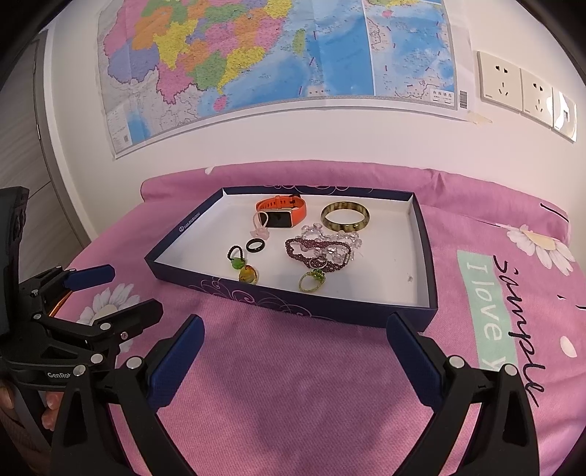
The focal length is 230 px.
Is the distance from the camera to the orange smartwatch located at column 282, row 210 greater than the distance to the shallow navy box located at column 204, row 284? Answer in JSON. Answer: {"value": true}
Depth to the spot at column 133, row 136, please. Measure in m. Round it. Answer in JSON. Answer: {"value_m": 0.45}
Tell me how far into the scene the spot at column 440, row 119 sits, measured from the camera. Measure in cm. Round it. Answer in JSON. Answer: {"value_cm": 24}
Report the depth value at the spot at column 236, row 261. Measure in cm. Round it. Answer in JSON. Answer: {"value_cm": 23}
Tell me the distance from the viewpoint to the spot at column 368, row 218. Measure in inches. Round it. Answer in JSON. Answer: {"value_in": 10}
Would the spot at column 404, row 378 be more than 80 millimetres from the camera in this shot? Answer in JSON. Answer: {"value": true}
